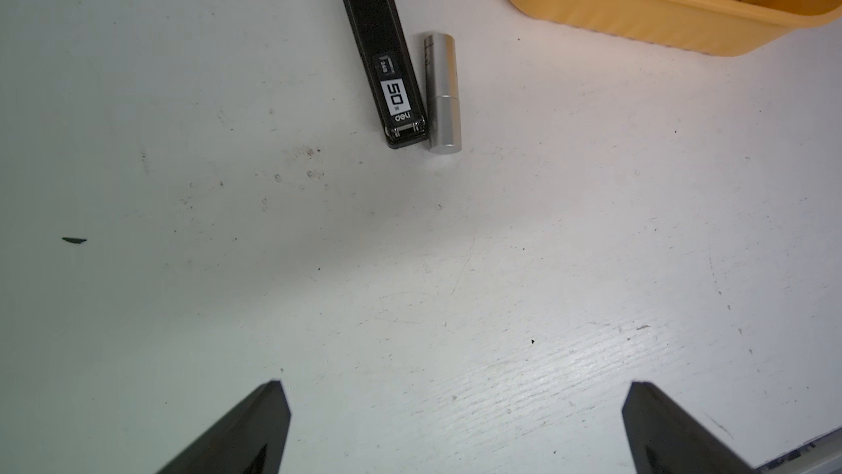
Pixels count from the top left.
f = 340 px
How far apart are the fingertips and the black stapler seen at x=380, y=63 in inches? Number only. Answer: 7.1
